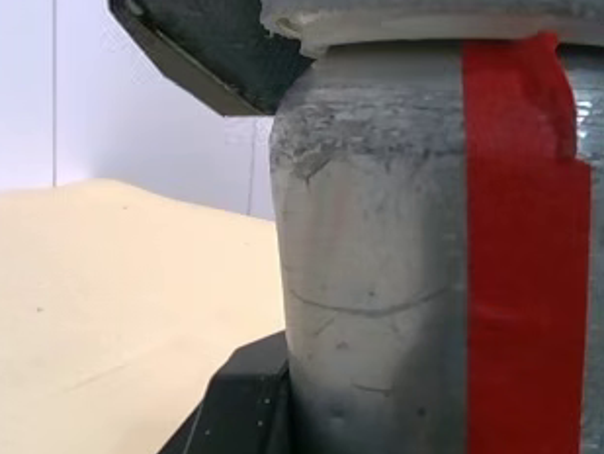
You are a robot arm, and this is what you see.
Seen from the camera, the surface at column 556, row 413 lies at a depth of 6.0cm.
From where the picture was taken, the surface at column 593, row 263 is about 5.9cm away.
The camera sees the surface at column 423, row 413 at a depth of 6.3cm.
The direct distance between the surface at column 601, row 196 and the surface at column 593, row 263 works out to 0.5cm.
The estimated depth of the surface at column 544, row 276 from the camera is 5.9cm.
